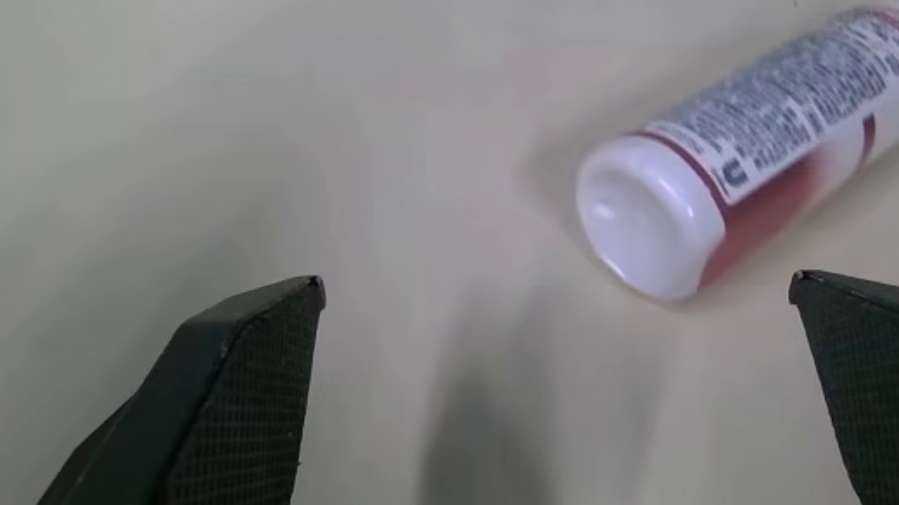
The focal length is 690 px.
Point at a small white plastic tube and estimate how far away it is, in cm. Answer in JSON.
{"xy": [682, 196], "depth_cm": 14.3}
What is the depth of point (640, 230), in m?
0.15
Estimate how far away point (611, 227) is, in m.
0.16
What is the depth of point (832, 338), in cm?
9.1
